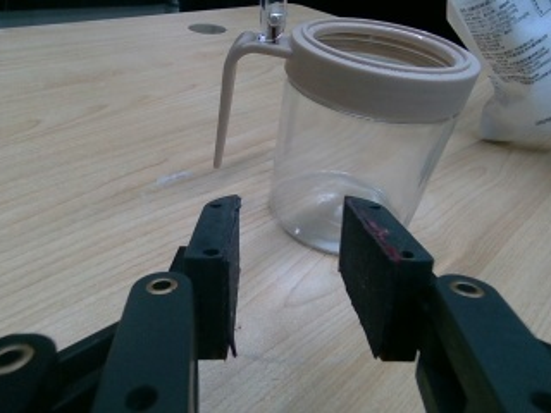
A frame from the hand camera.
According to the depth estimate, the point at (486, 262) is 20.1 cm from the camera.
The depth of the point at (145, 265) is 16.9 cm.
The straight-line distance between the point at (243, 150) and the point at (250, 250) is 9.5 cm.
